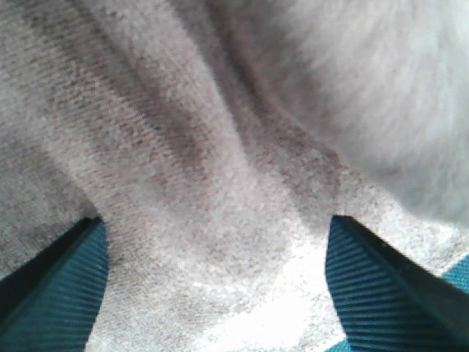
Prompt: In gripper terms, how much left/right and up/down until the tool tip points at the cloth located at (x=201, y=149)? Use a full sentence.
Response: Before approaching the cloth located at (x=201, y=149), the arm must first move 0 cm to the left and 3 cm up.

